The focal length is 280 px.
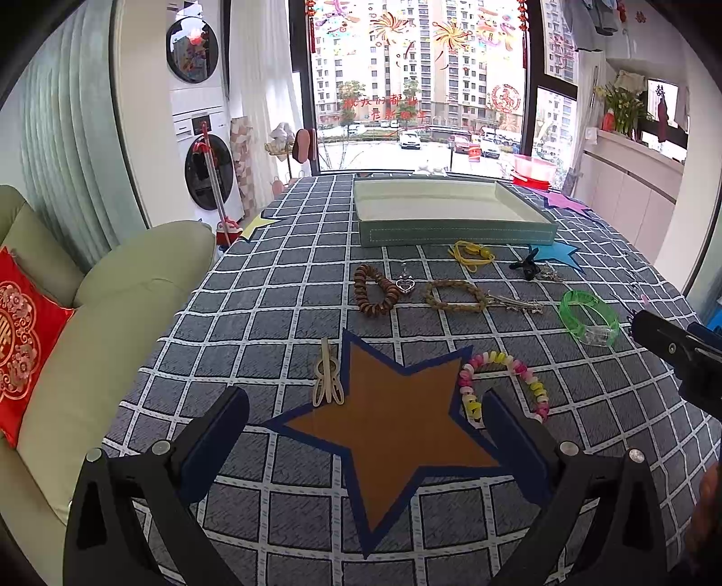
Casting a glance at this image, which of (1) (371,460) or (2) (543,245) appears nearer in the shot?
(1) (371,460)

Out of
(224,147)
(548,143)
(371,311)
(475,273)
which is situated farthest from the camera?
(548,143)

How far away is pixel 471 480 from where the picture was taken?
0.134 m

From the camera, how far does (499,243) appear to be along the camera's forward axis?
0.343 m

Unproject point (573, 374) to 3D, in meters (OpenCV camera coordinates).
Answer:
(0.175, 0.055, 0.180)

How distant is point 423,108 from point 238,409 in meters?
2.319

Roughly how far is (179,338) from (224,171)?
5.808 feet

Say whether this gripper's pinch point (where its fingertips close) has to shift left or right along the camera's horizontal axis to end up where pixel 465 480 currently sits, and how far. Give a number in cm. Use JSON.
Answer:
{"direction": "right", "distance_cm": 6.0}

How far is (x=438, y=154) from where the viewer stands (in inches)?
76.80

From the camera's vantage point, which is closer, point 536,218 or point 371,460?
point 371,460

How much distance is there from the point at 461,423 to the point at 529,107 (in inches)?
97.21

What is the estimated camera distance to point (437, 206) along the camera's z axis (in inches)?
17.24

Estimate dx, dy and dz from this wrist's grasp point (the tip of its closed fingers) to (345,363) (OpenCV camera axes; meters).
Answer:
(-0.014, 0.007, 0.077)

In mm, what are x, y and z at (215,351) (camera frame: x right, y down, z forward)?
(-131, 38, 220)

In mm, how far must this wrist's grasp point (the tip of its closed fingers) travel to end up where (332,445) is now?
61

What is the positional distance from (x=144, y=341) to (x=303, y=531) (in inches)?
16.99

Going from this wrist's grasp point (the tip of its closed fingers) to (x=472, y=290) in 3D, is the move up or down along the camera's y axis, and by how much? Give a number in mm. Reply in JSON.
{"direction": "up", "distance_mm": 53}

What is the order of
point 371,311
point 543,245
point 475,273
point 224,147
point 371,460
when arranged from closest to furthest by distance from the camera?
point 371,460, point 371,311, point 475,273, point 543,245, point 224,147

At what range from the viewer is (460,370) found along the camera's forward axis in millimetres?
197

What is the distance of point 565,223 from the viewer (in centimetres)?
41.1

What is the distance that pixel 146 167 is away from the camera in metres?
0.670

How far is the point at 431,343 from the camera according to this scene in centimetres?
21.9

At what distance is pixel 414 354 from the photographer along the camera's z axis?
21.2cm

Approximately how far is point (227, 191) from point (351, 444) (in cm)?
193.0

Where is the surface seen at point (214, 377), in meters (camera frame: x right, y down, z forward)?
(-0.122, 0.056, 0.199)

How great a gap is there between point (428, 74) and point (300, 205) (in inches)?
77.92

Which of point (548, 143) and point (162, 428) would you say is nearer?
point (162, 428)
